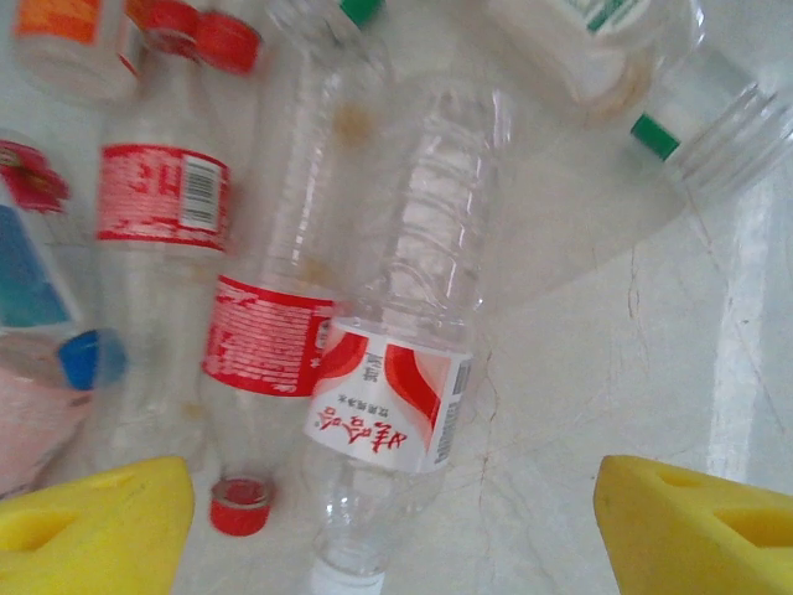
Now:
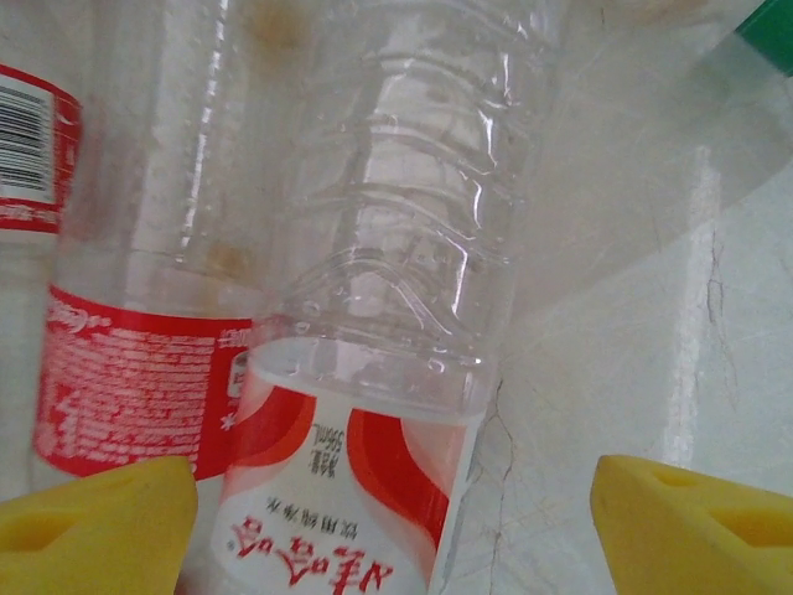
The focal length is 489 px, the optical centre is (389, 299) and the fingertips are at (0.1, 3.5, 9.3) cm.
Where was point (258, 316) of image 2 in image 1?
[336, 300]
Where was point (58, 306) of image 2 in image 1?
[226, 287]
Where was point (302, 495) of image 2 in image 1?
[358, 392]
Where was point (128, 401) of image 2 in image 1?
[262, 342]
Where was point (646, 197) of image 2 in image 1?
[586, 234]
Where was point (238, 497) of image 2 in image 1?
[323, 395]
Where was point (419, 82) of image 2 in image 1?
[430, 171]
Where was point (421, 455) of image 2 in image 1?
[425, 372]
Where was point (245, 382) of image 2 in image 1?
[329, 332]
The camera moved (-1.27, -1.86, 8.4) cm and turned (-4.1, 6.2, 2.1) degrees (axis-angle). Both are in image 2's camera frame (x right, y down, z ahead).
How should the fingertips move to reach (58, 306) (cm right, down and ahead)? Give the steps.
Match in image 1: (226, 287)
Lens distortion: small
With the camera's turn undone = (226, 287) rotated by (4.1, -6.2, -2.1) degrees = (163, 258)
Parallax in x = 163 - 58 = 105 px
Pixels from centre = 163 - 389 = -226 px
Depth = (focal length × move right - pixels from centre × move ahead) / parallax = (489 × (-1.27) - (-226) × 8.4) / 105 = (-621.03 - (-1898.4)) / 105 = 1277.37 / 105 = 12.2 cm
Right of the camera = (x - centre x) × depth / focal length = (58 - 389) × 12.2 / 489 = -8.3 cm
Down from the camera = (y - centre y) × depth / focal length = (306 - 299) × 12.2 / 489 = 0.2 cm
Offset = (right, down, depth) - fingertips = (-8.3, 0.2, 12.2) - (0.1, 3.5, 9.3) = (-8.4, -3.3, 2.9) cm
Is that point where the fingertips would close? no
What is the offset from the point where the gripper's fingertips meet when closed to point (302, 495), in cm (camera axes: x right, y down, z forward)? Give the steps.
Match in image 1: (358, 392)
Lens distortion: small
With the camera's turn undone = (358, 392) rotated by (4.1, -6.2, -2.1) degrees = (308, 359)
Parallax in y = 359 - 495 = -136 px
Pixels from centre = 359 - 299 = 60 px
Depth = (focal length × move down - pixels from centre × move ahead) / parallax = (489 × (-1.86) - 60 × 8.4) / (-136) = (-909.54 - 504) / (-136) = -1413.54 / (-136) = 10.4 cm
Right of the camera = (x - centre x) × depth / focal length = (302 - 389) × 10.4 / 489 = -1.9 cm
Down from the camera = (y - centre y) × depth / focal length = (495 - 299) × 10.4 / 489 = 4.2 cm
Offset = (right, down, depth) - fingertips = (-1.9, 4.2, 10.4) - (0.1, 3.5, 9.3) = (-2.0, 0.7, 1.1) cm
Is that point where the fingertips would close? maybe
